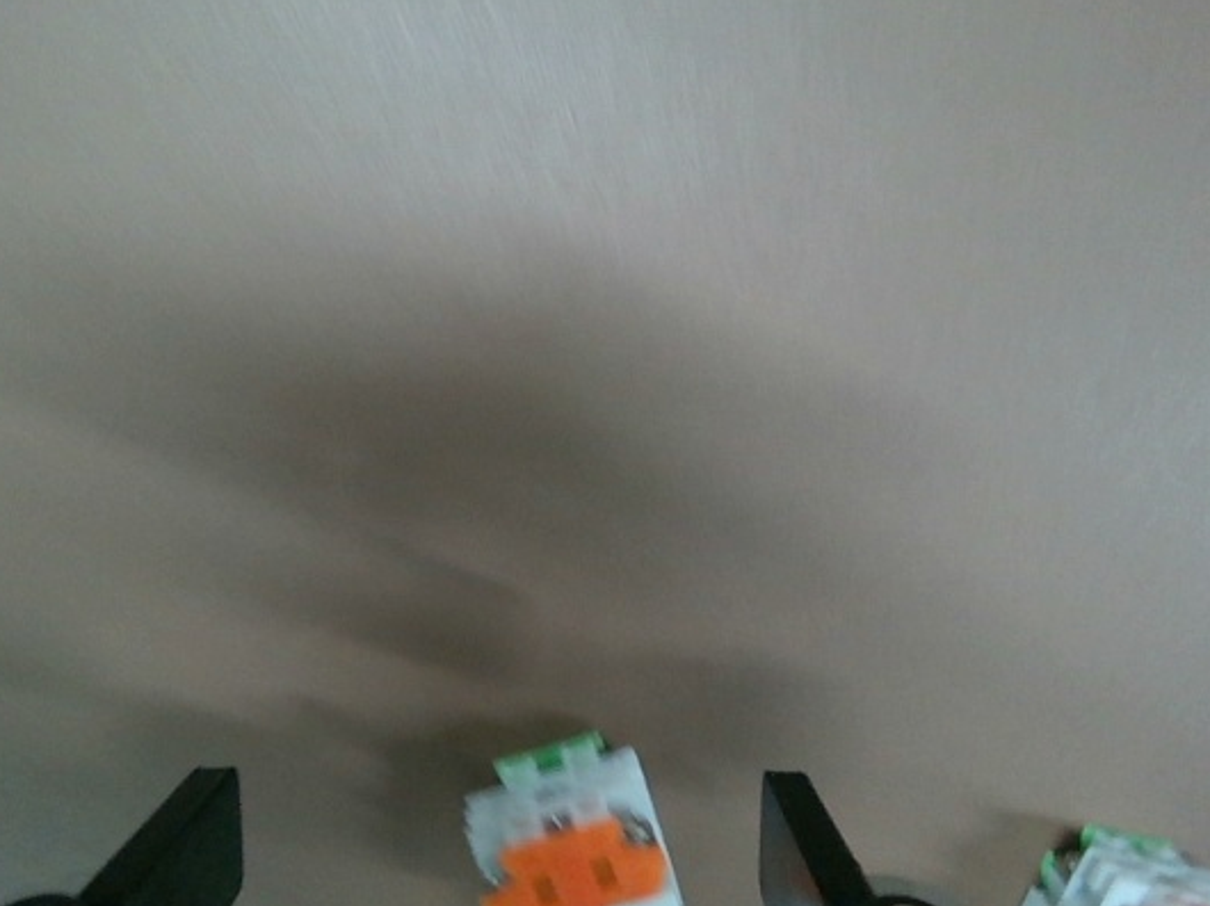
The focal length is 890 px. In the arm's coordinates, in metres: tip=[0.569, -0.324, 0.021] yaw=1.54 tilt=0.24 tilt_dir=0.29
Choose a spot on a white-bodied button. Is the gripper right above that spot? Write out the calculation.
White-bodied button: pixel (576, 870)
Where the gripper would land: (501, 707)
Gap right in the image ≈ 0.014 m
Gap up in the image ≈ -0.021 m
Image right, in the arm's axes = (cos(yaw), sin(yaw)) = (cos(1.54), sin(1.54)) = (0.031, 1.000)
Image up, in the arm's axes = (-sin(yaw), cos(yaw)) = (-1.000, 0.031)
Move = gap right × image right + gap up × image up = 0.014 × (0.031, 1.000) + (-0.021) × (-1.000, 0.031) = (0.021, 0.013) m
New position = tip + move = (0.569, -0.324) + (0.021, 0.013) = (0.590, -0.311) m
Distance to move = √(0.021² + 0.013²) = 0.025 m
Lined up (within 0.02 m)? 0.025 ≥ 0.02, so no
